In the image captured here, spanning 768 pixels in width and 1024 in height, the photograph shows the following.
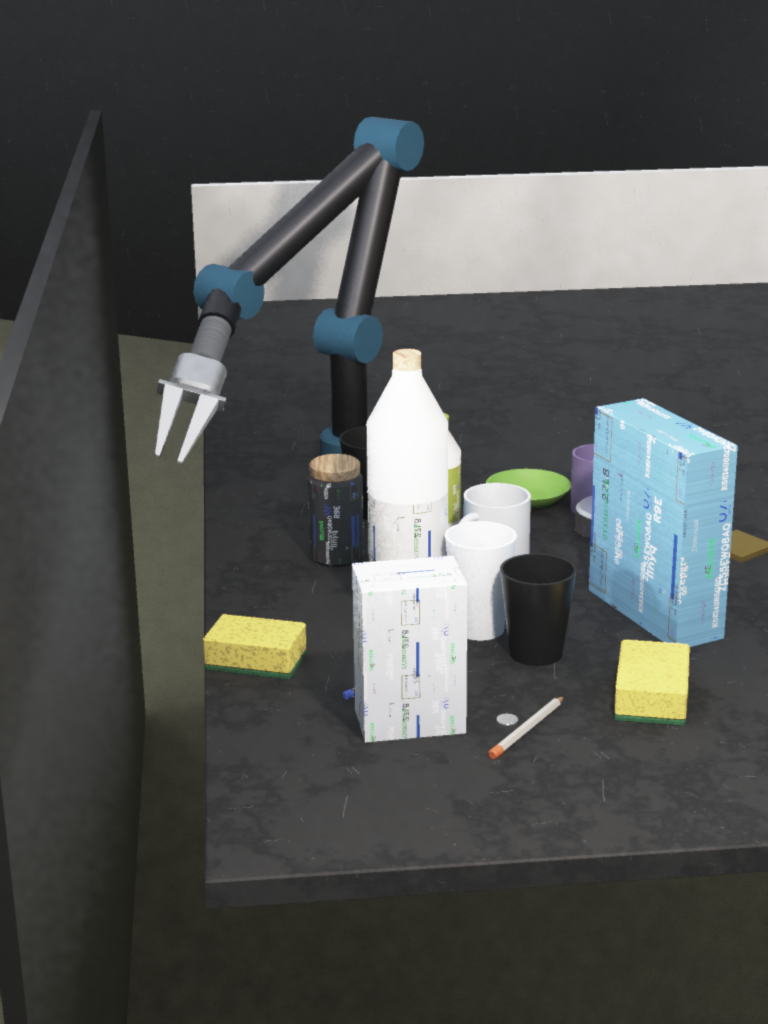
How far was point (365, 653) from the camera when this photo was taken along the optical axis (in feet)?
5.448

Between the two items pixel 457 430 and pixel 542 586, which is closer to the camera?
pixel 542 586

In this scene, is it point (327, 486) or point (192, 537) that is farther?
point (192, 537)

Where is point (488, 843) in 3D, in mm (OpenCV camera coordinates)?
(93, 294, 1532)

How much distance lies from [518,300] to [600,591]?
128.3 centimetres

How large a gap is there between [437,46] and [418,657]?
3833mm

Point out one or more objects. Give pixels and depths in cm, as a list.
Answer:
- pencil (524,728): 170.3 cm
- tile (746,546): 211.3 cm

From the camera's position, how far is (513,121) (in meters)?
5.165

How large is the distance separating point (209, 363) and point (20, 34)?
3946mm

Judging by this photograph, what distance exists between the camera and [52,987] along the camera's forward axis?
170.4cm

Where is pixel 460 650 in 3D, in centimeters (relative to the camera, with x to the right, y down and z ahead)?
(7.4, 13.4, 167.6)

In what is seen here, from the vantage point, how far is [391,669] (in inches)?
65.81

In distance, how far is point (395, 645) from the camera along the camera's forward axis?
166.2 cm

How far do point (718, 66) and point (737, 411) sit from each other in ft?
8.355

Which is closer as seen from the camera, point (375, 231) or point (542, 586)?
point (542, 586)

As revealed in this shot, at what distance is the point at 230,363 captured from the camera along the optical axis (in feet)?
9.341

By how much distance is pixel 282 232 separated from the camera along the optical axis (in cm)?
231.9

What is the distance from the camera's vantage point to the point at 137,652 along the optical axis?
3.347m
